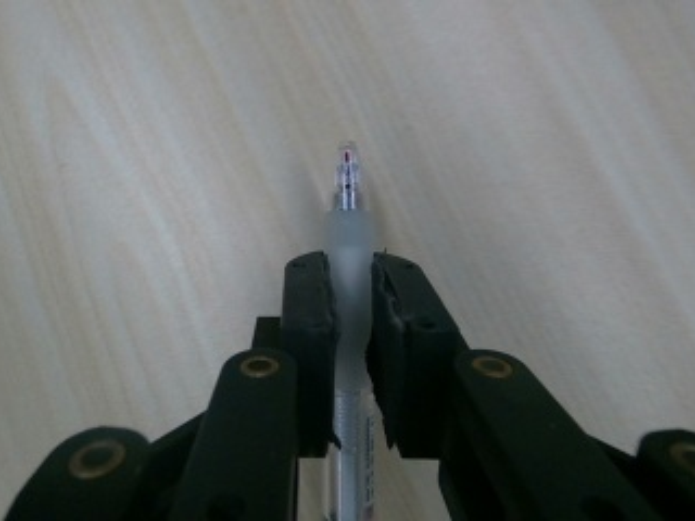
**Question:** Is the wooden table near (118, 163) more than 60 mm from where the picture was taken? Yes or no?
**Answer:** yes

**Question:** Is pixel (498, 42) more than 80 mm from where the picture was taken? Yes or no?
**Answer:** yes

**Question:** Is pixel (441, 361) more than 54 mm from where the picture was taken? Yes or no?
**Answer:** yes

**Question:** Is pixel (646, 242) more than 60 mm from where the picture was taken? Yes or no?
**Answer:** yes

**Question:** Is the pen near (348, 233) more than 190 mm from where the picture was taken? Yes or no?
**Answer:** no

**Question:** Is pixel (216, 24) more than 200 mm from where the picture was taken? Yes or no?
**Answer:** no

